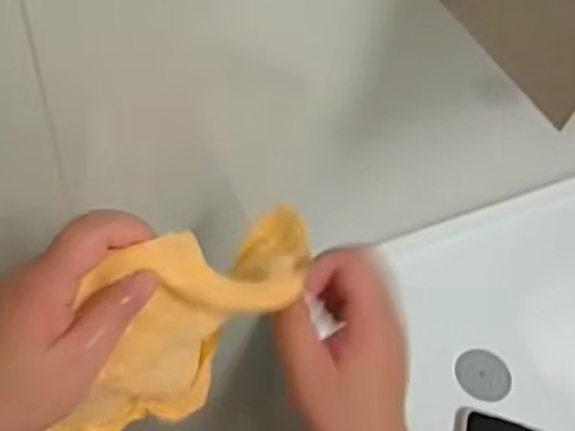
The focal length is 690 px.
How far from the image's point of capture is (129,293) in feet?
1.046

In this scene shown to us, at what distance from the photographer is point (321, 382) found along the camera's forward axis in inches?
14.83

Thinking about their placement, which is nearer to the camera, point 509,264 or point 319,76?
point 319,76

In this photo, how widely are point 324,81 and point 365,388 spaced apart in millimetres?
235

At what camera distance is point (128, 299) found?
1.041ft

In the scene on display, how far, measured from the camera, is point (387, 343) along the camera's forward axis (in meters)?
0.403

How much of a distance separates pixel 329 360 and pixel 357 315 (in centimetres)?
3.0

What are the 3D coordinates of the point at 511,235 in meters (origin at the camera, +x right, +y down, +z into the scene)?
(0.248, 0.021, 0.847)

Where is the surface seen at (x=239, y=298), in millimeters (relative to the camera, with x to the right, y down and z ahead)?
(-27, 43, 367)

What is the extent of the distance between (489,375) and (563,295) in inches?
8.03

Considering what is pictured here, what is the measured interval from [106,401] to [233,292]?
0.344 feet

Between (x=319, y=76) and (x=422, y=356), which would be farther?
(x=422, y=356)

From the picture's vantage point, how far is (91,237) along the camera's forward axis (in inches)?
12.00

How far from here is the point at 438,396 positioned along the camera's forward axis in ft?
2.653

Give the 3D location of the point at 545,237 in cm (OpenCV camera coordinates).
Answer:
(28.7, 2.3, 85.8)

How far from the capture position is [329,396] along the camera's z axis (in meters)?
0.377

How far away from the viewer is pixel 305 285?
1.287ft

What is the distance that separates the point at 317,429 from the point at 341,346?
0.045 m

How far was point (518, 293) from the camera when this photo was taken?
33.39 inches

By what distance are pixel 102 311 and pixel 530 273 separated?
2.124ft
